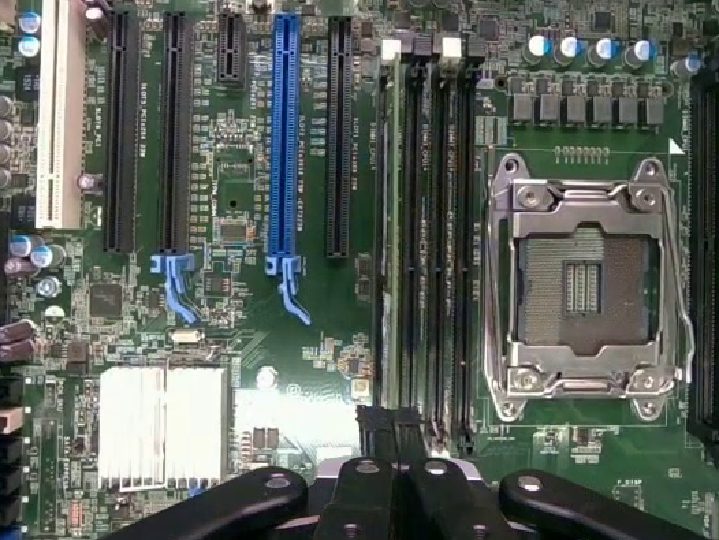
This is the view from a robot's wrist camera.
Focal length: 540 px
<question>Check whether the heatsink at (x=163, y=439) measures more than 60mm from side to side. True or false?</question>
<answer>False</answer>
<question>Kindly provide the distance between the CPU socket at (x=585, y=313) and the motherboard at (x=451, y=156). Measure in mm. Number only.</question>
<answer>80</answer>
